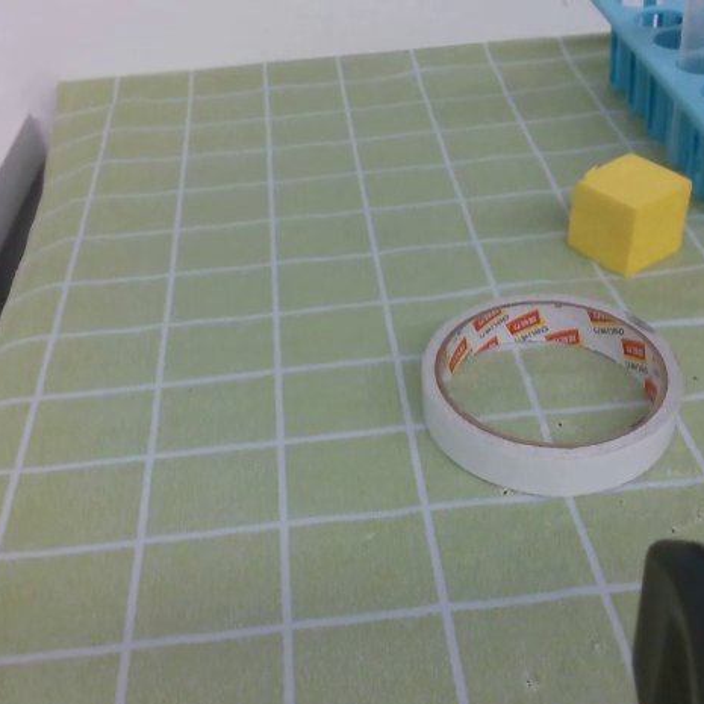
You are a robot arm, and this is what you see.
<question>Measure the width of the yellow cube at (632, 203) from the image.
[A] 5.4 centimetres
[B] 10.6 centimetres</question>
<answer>[A] 5.4 centimetres</answer>
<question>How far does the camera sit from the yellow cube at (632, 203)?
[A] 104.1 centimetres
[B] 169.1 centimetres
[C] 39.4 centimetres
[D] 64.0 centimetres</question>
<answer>[C] 39.4 centimetres</answer>
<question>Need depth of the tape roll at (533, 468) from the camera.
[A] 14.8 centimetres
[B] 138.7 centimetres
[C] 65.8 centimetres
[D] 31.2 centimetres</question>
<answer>[D] 31.2 centimetres</answer>
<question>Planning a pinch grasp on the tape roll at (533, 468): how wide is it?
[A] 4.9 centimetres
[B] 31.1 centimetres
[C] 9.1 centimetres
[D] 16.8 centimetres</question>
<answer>[C] 9.1 centimetres</answer>
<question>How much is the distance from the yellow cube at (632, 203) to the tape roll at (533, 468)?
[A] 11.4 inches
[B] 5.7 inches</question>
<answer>[B] 5.7 inches</answer>
